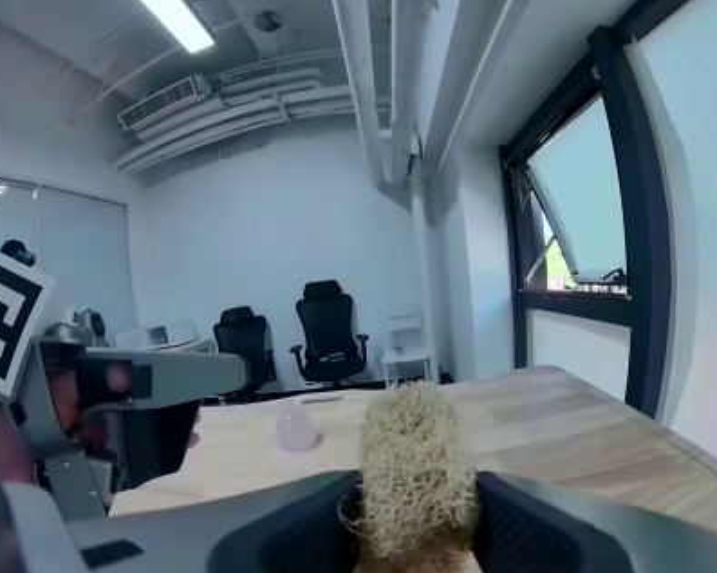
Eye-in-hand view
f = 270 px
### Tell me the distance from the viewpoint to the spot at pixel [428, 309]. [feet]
7.1 ft

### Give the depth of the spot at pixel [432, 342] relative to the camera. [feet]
7.1 ft

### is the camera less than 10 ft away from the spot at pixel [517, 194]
Yep

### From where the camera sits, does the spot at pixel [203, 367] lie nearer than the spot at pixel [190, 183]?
Yep

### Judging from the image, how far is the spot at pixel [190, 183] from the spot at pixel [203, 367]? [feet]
11.8 ft

